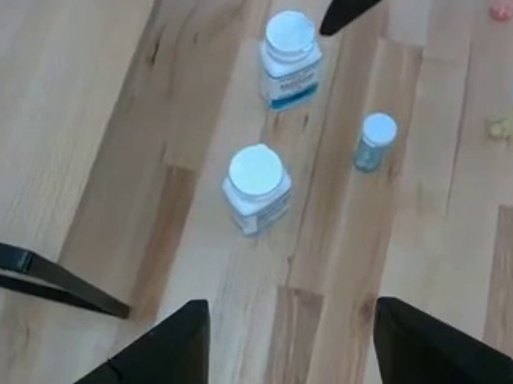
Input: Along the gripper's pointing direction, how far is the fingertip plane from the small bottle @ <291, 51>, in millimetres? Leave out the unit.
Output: 324
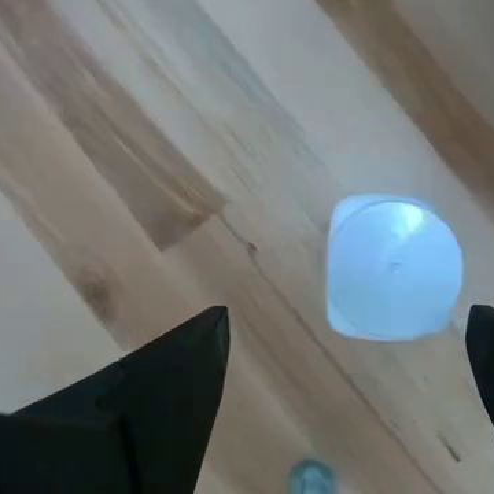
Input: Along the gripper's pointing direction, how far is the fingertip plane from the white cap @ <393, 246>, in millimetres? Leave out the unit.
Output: 23
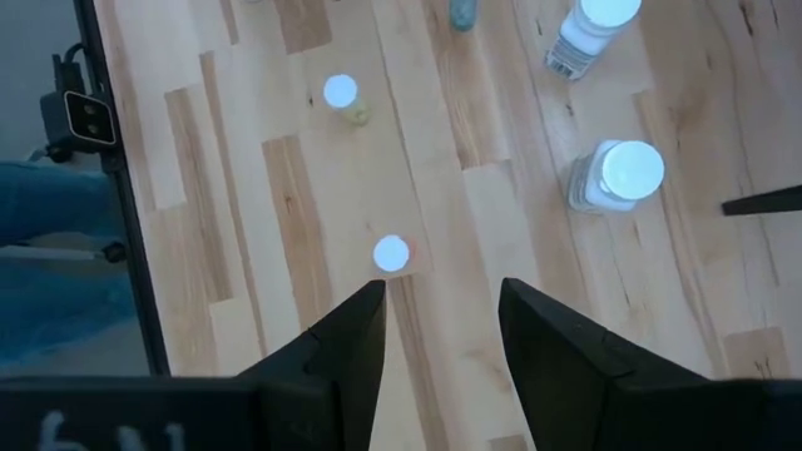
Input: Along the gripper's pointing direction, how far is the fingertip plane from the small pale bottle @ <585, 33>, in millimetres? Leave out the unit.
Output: 219
